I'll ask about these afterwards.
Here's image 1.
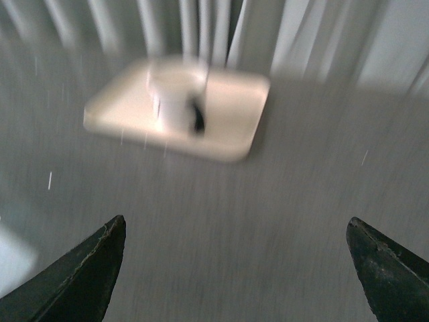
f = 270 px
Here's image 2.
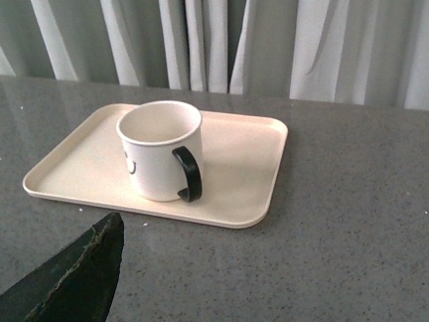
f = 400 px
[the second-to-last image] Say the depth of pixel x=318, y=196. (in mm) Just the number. 310
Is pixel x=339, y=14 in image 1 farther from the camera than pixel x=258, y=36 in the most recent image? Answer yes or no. no
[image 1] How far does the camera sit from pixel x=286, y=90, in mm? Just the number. 425
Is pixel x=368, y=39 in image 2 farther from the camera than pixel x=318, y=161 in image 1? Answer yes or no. yes
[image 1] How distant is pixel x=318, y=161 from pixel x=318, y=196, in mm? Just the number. 51
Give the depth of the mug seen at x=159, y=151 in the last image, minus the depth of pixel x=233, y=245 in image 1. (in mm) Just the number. 140
